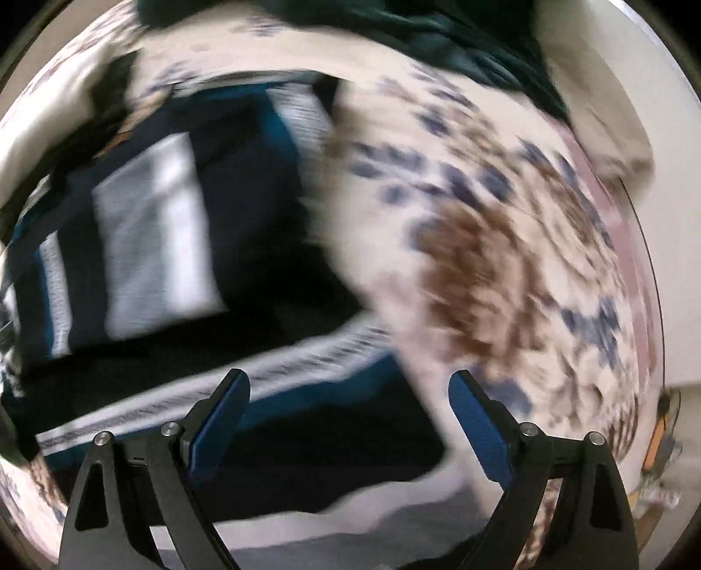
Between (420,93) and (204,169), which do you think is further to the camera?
(420,93)

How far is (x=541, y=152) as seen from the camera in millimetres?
252

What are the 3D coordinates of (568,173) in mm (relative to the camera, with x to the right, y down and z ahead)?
(304, -176, 255)

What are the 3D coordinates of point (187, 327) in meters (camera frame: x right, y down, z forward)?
(-0.108, 0.019, 0.153)

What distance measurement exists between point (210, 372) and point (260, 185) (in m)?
0.128

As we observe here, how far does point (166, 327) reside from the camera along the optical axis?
0.494 ft

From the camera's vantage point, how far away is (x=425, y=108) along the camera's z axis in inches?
8.89

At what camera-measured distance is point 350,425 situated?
0.153 metres

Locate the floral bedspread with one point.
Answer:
[503,262]

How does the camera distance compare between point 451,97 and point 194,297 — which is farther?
point 451,97

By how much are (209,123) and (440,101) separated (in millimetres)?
242

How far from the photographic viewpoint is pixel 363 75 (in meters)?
0.223

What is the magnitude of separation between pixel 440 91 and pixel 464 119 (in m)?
0.050

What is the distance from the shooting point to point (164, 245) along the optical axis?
6.11 inches

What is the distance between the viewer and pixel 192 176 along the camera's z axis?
0.531 ft

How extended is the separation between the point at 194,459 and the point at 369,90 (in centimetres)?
31.7

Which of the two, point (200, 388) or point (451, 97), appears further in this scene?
point (451, 97)

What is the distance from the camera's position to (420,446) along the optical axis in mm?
156
